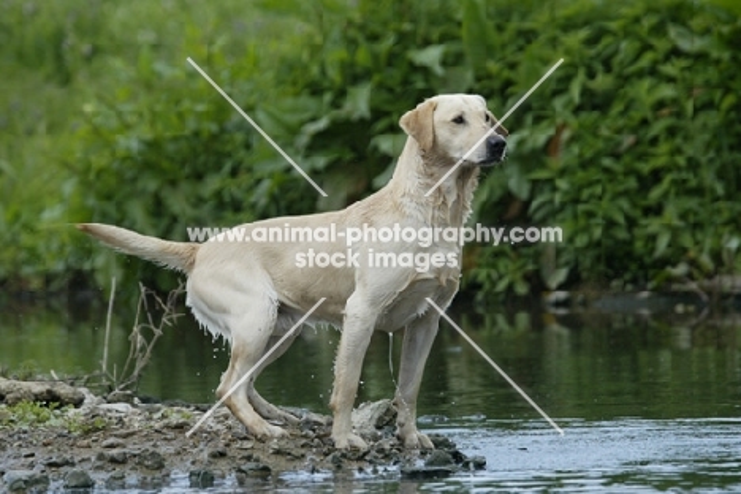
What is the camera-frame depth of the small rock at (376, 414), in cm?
2037.5
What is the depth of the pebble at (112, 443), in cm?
1840.6
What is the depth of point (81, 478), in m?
17.016
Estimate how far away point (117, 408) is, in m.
20.797
